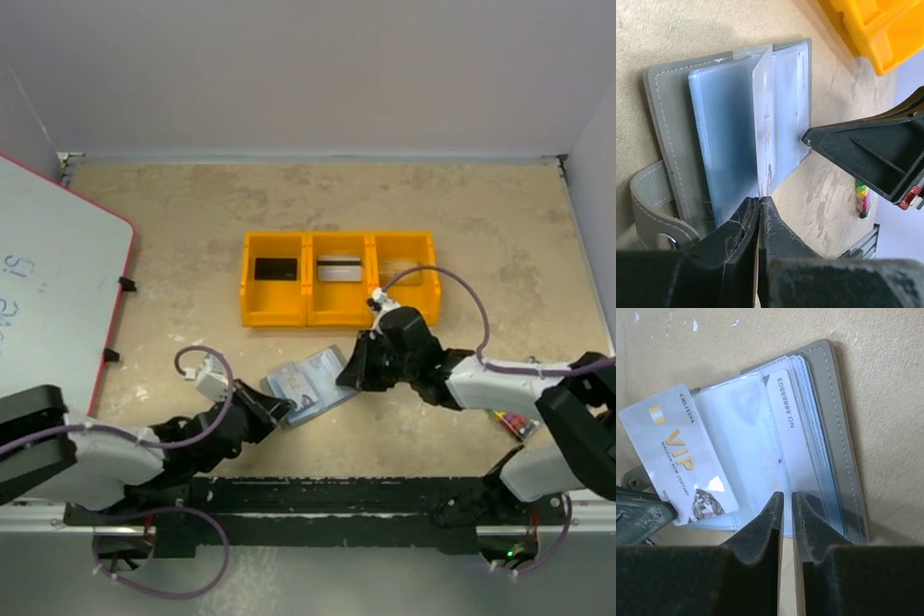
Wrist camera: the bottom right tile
lateral gap to the silver card seen at [678, 464]	Left 7 centimeters.
end effector tip to the card holder seen at [838, 425] distance	5 centimeters.
TCP to the white card seen at [791, 405] along tool axis	3 centimeters.
axial distance tip to the silver card seen at [678, 464]	3 centimeters.
